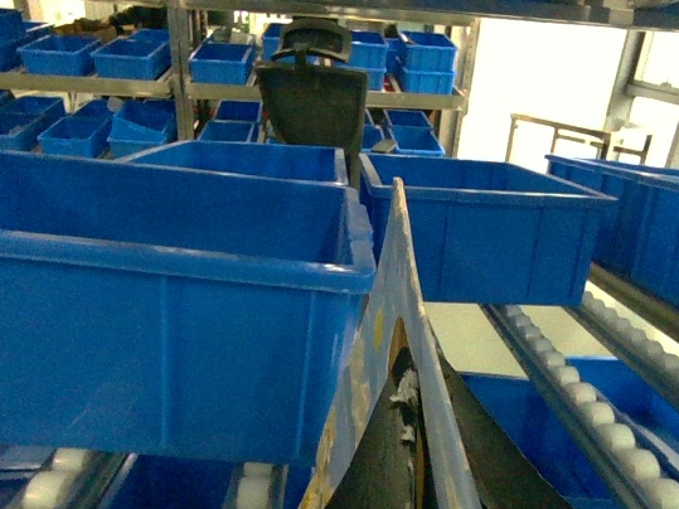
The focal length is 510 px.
Comparing pixel (432, 354) with pixel (277, 292), the object at greater depth is pixel (277, 292).
Straight-line distance, the blue bin at (145, 305) to pixel (338, 324): 12.8 centimeters.
In this image, the depth of the blue bin at (145, 305) is roughly 34.4 centimeters.
Depth comparison of pixel (236, 454) and pixel (669, 179): the farther is pixel (669, 179).
Pixel (338, 324) has a depth from the camera of 34.4 centimeters.
The range from the camera to pixel (583, 204) is 67.8 centimeters.
